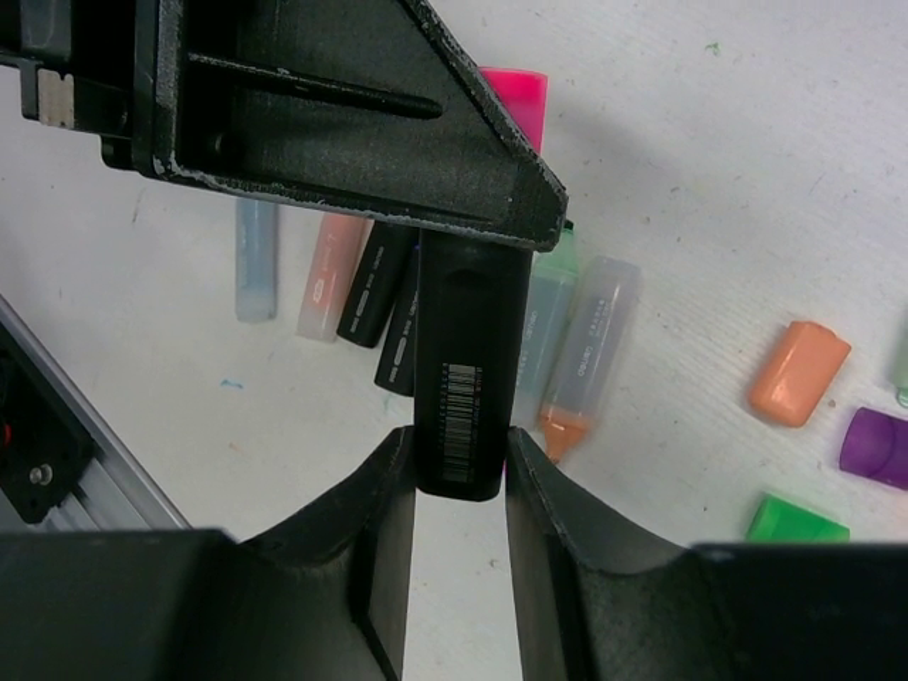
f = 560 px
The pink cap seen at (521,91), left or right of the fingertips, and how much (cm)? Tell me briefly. From here, 1.3 centimetres to the right.
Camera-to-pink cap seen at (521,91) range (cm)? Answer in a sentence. That's 11.9 centimetres.
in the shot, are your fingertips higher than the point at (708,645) Yes.
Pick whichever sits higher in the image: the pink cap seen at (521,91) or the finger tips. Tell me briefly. In the image, the pink cap seen at (521,91) appears higher than the finger tips.
